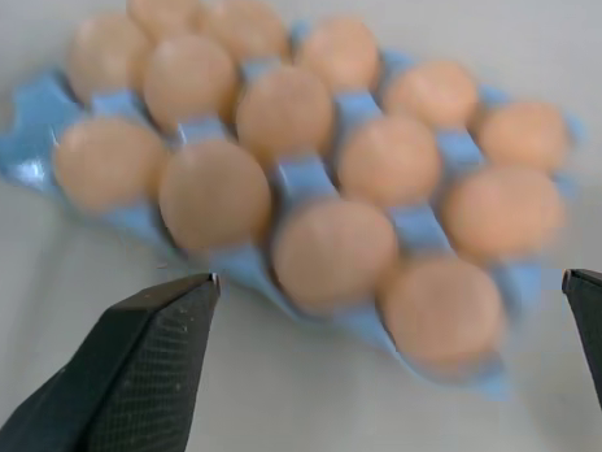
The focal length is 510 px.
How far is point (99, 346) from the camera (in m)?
0.067
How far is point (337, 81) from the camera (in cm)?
19.7
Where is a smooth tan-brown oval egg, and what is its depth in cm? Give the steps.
Pixel: (108, 157)
Edges: (56, 176), (165, 147)
Span in the image = √((165 - 56)² + (176 - 147)²) = 113 px
Actual span ≈ 3.5 cm
Distance = focal length · actual span / span in the image = 510 · 3.5 / 113 = 15.8 cm
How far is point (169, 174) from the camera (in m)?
0.159
